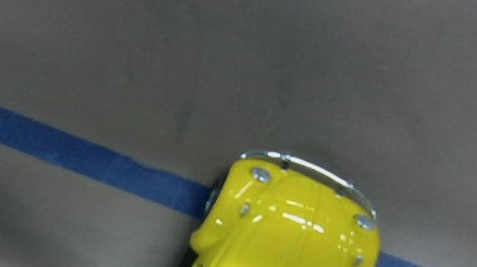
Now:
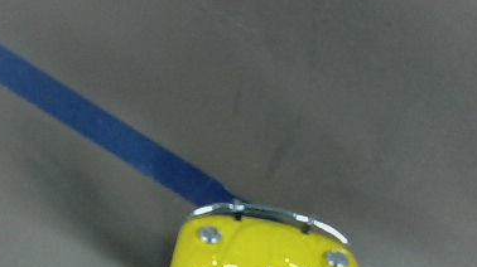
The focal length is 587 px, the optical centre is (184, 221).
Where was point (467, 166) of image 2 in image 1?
[374, 93]
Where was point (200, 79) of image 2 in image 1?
[87, 55]
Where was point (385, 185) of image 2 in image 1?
[297, 128]
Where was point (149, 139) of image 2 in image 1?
[49, 126]
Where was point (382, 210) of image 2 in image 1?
[300, 154]
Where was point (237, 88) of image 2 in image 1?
[128, 57]
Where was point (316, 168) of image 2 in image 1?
[224, 123]
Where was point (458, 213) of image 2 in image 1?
[376, 142]
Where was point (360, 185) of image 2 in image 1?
[272, 133]
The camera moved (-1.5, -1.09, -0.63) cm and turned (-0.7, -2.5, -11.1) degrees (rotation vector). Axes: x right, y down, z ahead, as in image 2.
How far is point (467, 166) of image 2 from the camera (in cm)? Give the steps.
In image 1: (374, 93)
Lens distortion: small
Without the rotation = (374, 93) rotated by (0.7, 2.5, 11.1) degrees = (425, 126)
Shift in x = 425 - 467 = -42 px
Pixels from centre = 425 - 184 = 241 px
Depth = (focal length * move right - pixels from centre * move ahead) / shift = (587 * (-1.5) - 241 * (-0.63)) / (-42) = (-880.5 - (-151.83)) / (-42) = -728.67 / (-42) = 17.3 cm
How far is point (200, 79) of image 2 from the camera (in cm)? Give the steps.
In image 1: (87, 55)
Lens distortion: small
Without the rotation = (87, 55) rotated by (0.7, 2.5, 11.1) degrees = (147, 35)
Shift in x = 147 - 200 = -53 px
Pixels from centre = 147 - 184 = -37 px
Depth = (focal length * move right - pixels from centre * move ahead) / shift = (587 * (-1.5) - (-37) * (-0.63)) / (-53) = (-880.5 - 23.31) / (-53) = -903.81 / (-53) = 17.1 cm
